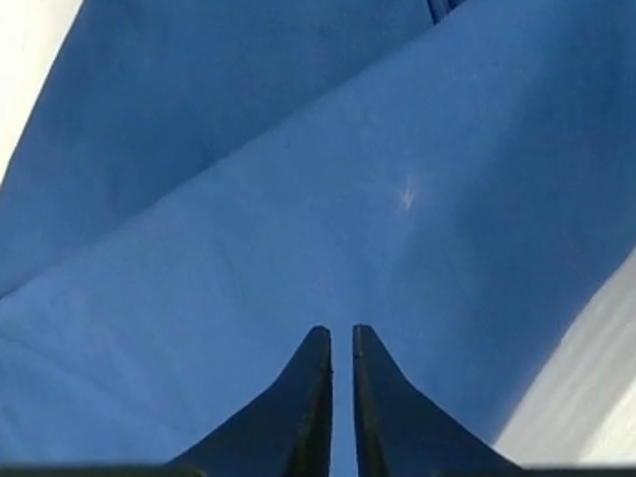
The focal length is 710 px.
Measured from the camera, the closer of the spot at pixel (6, 35) and the spot at pixel (26, 201) is the spot at pixel (26, 201).
Weighing the spot at pixel (234, 296) against the spot at pixel (99, 66) for camera distance, the nearer is the spot at pixel (234, 296).
Measured from the camera, the spot at pixel (35, 174) is 0.341 meters away.
A straight line from the spot at pixel (6, 35) to the spot at pixel (534, 379) would be 0.371 meters long.
The spot at pixel (534, 379) is at a depth of 0.228 meters.
A straight line from the spot at pixel (234, 296) to the spot at pixel (35, 174) would be 0.151 meters long.
The straight-line distance between the spot at pixel (101, 192) and the spot at pixel (26, 201) is 0.048 meters.
Relative to the camera, the spot at pixel (101, 192) sits at a depth of 0.318 meters.
